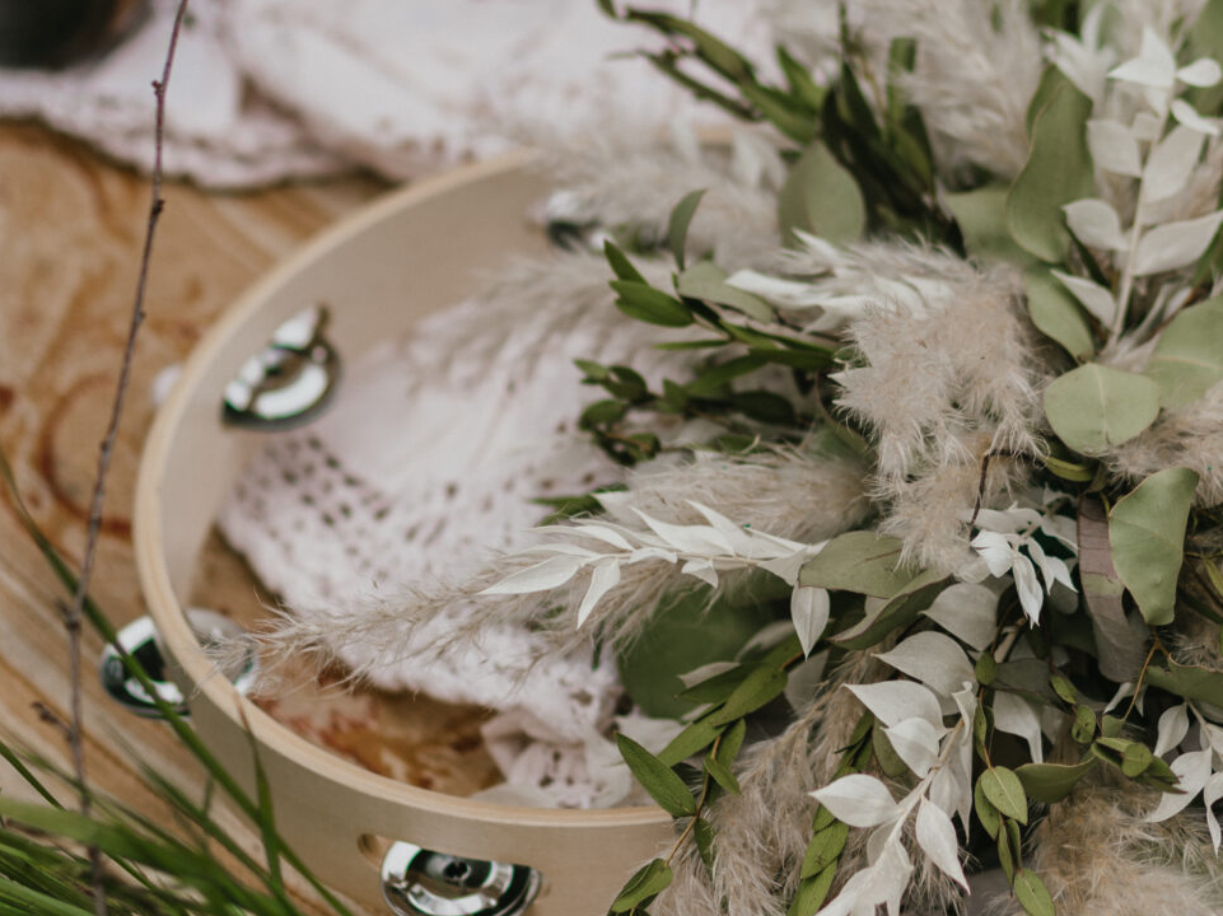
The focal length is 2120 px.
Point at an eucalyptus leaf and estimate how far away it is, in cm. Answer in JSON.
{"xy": [1051, 174], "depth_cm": 47.7}
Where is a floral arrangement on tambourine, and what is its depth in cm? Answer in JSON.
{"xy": [1137, 457], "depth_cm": 45.8}
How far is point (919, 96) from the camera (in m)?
0.525
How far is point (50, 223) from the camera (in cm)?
68.7
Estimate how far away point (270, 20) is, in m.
0.729
